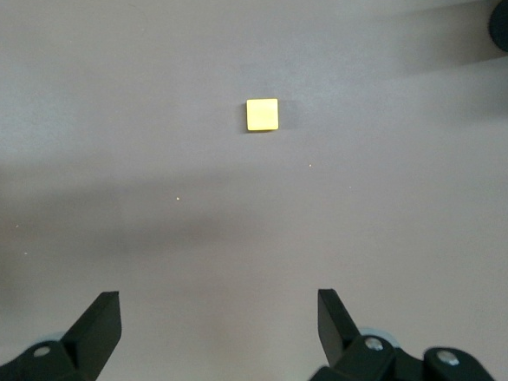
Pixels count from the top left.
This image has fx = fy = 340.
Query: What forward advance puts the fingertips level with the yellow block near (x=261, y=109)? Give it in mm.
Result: About 397 mm
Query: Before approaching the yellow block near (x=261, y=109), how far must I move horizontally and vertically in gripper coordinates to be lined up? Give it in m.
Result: Right 0.047 m, up 0.119 m
